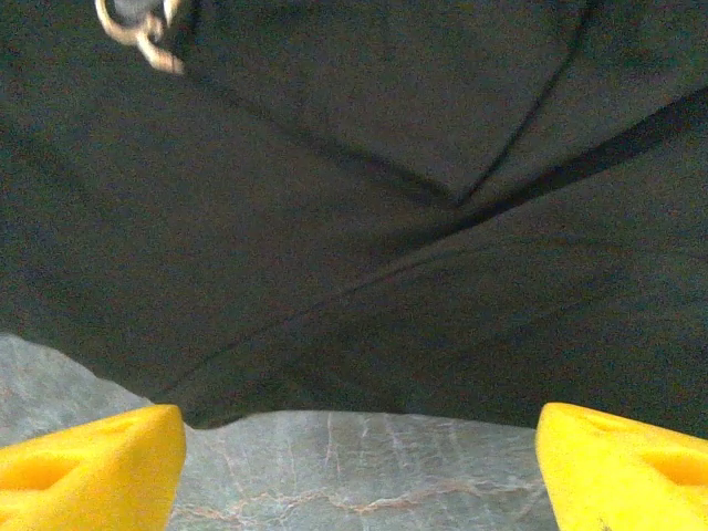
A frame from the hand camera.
(1) What's the distance to pixel (540,136) from the camera position?
Solution: About 143 mm
(2) What distance is pixel (385,291) from the camera at?
Solution: About 147 mm
(3) how far is pixel (487,232) from pixel (540,136) in real life
Solution: About 37 mm
